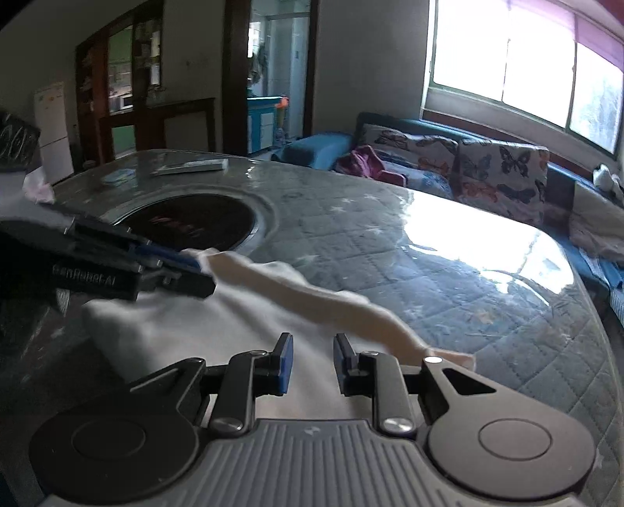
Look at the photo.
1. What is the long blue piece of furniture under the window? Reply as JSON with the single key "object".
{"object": "sofa"}
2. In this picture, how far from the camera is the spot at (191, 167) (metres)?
0.57 m
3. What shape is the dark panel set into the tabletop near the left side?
Round
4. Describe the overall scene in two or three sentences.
A black gripper reaches over a table with a shiny, quilted-looking cover, where a piece of pale cloth lies. Another black gripper device comes in from the left. Behind the table is a living area with furniture, a bright window and a doorway to another room.
